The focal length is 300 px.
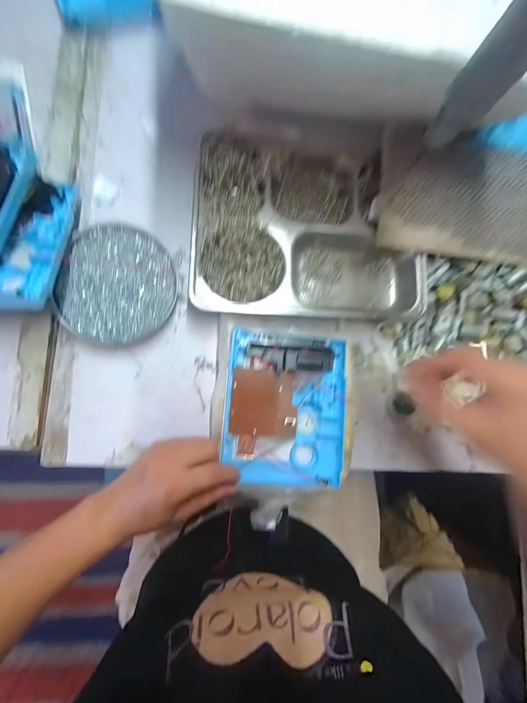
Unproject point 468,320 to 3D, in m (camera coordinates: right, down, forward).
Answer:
(0.263, -0.039, 0.382)

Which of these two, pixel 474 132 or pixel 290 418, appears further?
pixel 474 132

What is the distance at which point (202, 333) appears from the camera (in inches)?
14.49

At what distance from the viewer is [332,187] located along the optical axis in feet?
1.248

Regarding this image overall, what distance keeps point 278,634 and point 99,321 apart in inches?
13.03

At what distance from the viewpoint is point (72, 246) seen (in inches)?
13.16

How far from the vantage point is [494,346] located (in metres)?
0.375

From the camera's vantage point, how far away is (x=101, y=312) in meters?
0.339

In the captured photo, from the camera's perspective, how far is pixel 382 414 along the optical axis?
386 mm

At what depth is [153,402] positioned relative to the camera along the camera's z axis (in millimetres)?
353

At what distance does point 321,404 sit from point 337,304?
0.433ft

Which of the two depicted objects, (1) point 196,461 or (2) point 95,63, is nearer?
(1) point 196,461

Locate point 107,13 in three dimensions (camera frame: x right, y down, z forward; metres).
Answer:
(-0.196, -0.423, 0.373)

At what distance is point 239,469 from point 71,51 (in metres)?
0.542

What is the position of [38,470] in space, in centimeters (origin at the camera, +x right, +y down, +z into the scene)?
(-78.9, 41.9, 104.7)

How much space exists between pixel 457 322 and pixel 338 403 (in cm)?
19.8

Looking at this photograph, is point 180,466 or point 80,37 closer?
point 180,466

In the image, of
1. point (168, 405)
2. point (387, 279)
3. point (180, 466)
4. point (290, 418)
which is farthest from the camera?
point (387, 279)

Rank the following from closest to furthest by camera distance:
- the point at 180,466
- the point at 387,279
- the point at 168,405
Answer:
the point at 180,466 < the point at 168,405 < the point at 387,279

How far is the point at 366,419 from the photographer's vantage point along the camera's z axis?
38.2 centimetres

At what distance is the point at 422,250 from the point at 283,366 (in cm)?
22.5

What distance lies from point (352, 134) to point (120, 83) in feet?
0.994

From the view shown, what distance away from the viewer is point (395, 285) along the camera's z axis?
39.3 centimetres
